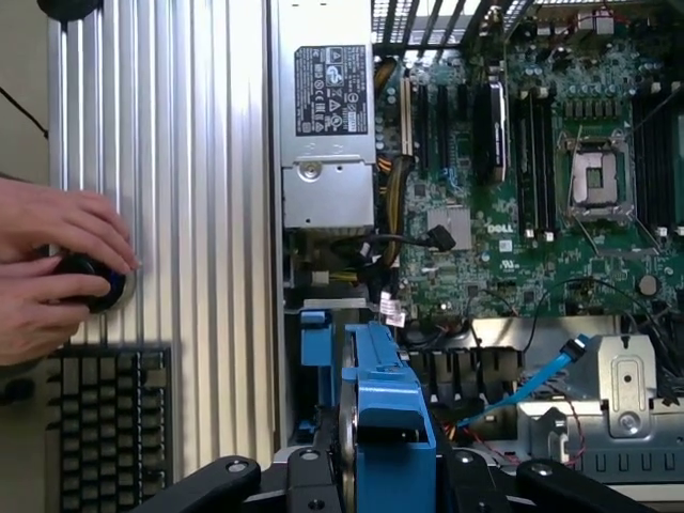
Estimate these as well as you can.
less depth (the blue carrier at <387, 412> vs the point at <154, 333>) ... the blue carrier at <387, 412>
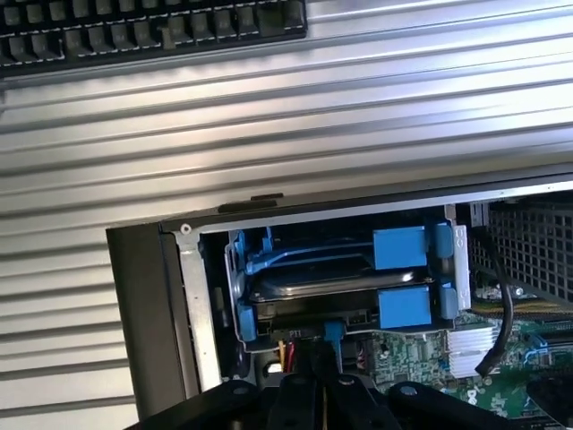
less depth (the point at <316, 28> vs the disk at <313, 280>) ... the disk at <313, 280>
